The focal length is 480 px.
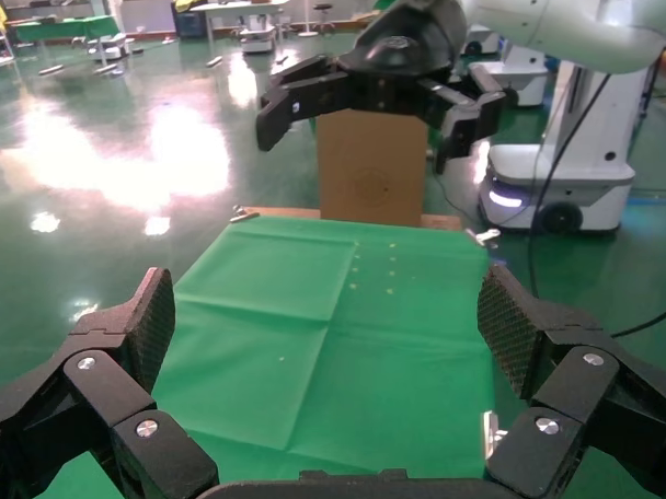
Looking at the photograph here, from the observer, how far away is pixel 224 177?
2781 mm

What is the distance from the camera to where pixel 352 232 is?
107.5 centimetres

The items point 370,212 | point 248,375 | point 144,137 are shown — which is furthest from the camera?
point 144,137

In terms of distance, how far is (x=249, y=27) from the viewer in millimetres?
5138

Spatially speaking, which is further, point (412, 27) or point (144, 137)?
point (144, 137)

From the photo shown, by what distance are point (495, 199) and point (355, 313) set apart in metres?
1.493

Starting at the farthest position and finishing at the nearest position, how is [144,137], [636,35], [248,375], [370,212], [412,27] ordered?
[144,137]
[370,212]
[248,375]
[636,35]
[412,27]

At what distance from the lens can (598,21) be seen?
51.2 cm

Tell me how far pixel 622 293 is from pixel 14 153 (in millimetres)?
3515

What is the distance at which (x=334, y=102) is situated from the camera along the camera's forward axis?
32.6cm

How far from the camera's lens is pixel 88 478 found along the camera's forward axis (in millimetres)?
574

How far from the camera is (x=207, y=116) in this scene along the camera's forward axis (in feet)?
11.936

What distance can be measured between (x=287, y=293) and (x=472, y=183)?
6.314 feet

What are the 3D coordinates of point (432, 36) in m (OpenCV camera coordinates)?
(0.066, -0.144, 0.330)

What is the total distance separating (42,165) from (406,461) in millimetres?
3114

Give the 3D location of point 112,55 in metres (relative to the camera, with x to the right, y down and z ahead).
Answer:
(-2.449, -2.160, 5.105)

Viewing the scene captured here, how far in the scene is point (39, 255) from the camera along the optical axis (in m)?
2.107

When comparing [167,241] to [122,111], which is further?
[122,111]

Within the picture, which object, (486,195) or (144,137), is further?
(144,137)

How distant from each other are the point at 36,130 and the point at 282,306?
345.4 cm

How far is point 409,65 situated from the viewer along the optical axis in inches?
12.55

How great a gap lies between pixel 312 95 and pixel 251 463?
48.3 cm

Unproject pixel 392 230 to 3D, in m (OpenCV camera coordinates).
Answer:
(0.130, -0.043, 1.081)
